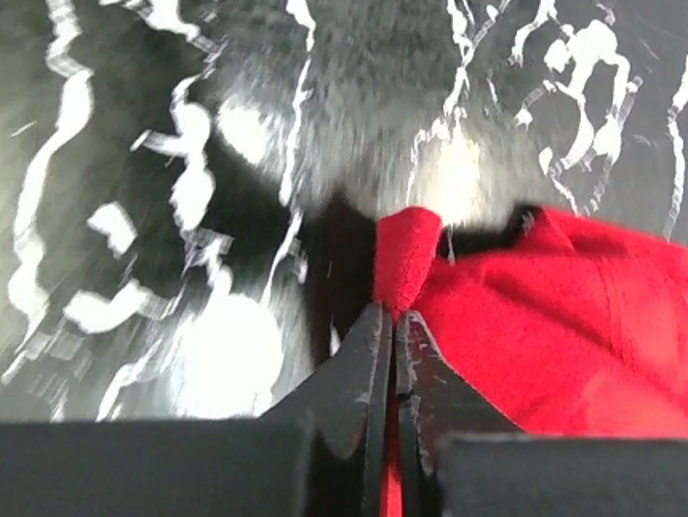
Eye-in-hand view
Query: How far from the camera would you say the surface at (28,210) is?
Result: It's roughly 14.5 cm from the lens.
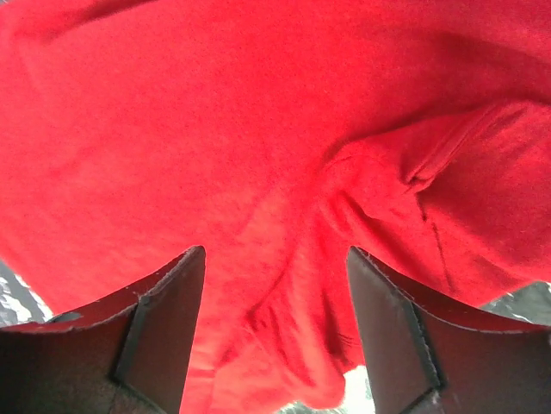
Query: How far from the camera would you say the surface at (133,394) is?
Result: It's roughly 7.7 cm from the lens.
